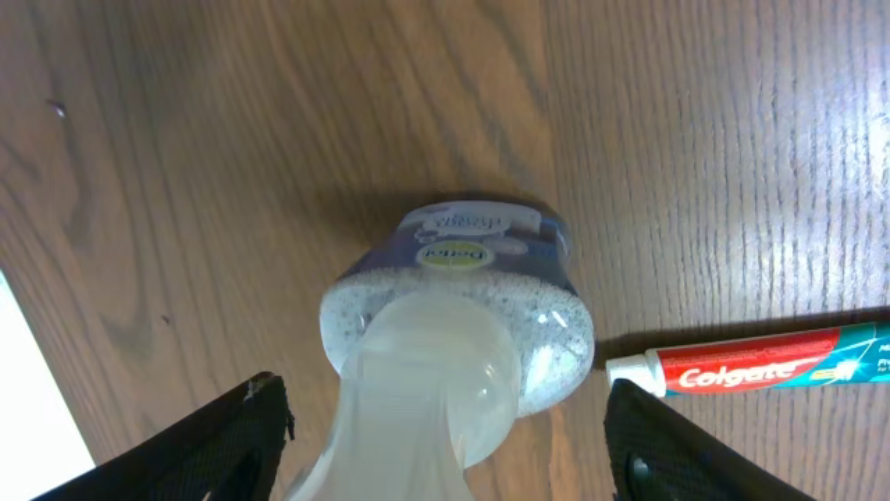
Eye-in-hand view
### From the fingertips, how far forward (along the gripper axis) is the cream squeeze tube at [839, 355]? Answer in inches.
The cream squeeze tube at [839, 355] is 3.3 inches ahead.

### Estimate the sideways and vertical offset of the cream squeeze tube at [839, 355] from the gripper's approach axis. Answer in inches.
The alignment correction needed for the cream squeeze tube at [839, 355] in the tool frame is 6.7 inches right and 2.0 inches down.

